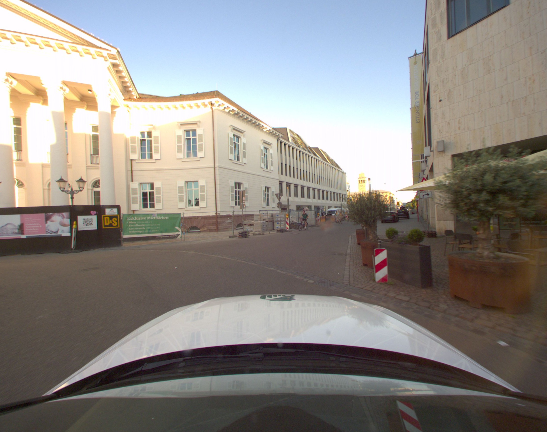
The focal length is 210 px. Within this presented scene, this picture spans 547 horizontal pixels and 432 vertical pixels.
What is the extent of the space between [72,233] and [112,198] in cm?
637

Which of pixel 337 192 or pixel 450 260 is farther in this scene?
pixel 337 192

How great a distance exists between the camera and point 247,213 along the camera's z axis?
24.7m

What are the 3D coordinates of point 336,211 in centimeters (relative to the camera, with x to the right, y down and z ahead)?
(1220, -93, 4094)

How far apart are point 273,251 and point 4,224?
1454 centimetres

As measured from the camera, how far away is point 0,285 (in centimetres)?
500

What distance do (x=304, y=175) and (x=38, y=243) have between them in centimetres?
3485

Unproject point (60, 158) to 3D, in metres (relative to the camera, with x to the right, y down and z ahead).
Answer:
(-16.09, -4.31, 16.07)

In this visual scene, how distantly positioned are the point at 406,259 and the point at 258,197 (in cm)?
2269

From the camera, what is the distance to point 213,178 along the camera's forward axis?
70.4 ft

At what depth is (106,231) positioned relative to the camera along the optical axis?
12.6 metres

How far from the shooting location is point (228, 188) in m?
22.3

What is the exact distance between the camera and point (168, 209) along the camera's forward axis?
2166cm

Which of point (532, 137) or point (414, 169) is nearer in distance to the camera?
point (532, 137)

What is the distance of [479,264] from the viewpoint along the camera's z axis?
10.9 ft

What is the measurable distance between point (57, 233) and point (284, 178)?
26.3 meters

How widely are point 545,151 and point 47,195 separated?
28504 mm

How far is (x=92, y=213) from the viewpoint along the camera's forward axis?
12.2 metres

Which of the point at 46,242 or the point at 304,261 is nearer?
the point at 304,261

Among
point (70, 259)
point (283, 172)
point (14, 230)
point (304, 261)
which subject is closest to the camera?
point (304, 261)

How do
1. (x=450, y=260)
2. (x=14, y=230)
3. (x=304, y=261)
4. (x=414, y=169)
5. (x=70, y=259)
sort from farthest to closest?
(x=414, y=169) → (x=14, y=230) → (x=70, y=259) → (x=304, y=261) → (x=450, y=260)

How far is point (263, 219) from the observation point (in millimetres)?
21246

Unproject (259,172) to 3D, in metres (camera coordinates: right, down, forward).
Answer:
(-1.78, -5.44, 27.01)
